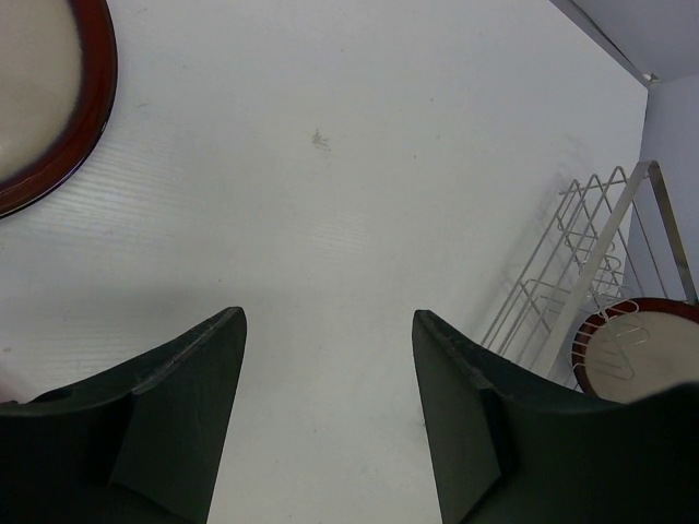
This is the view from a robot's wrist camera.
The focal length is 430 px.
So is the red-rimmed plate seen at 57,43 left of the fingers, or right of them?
From what I can see, left.
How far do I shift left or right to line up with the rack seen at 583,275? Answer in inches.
9.4 in right to line up with the rack seen at 583,275.
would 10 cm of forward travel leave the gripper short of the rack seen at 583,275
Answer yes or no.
Yes.
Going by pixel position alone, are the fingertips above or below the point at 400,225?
In the picture, the fingertips are below the point at 400,225.
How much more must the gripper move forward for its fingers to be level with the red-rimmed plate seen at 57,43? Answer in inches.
The red-rimmed plate seen at 57,43: 6.4 in.
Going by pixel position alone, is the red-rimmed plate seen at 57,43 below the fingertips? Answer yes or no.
No.
